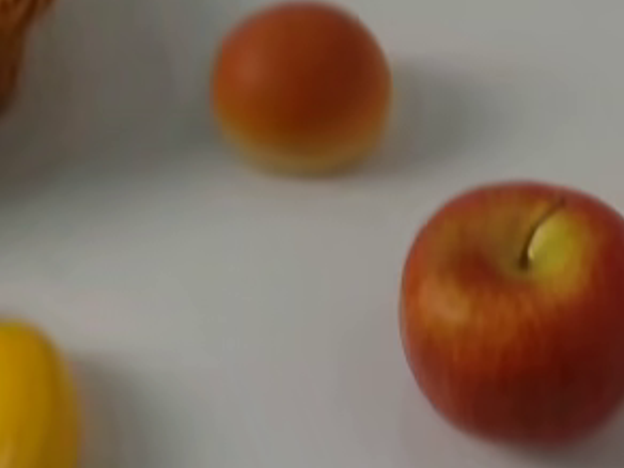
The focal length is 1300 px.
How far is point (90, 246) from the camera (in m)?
0.465
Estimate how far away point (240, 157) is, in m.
0.493
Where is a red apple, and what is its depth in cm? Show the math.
Position in the image: (526, 315)
Opposite edges: (527, 182), (527, 445)
Size in pixels = 445 - 182 = 263 px
True size ≈ 7.9 cm
Depth = focal length · true size / size in pixels = 1300 · 7.9 / 263 = 39.0 cm
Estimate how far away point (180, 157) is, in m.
0.493
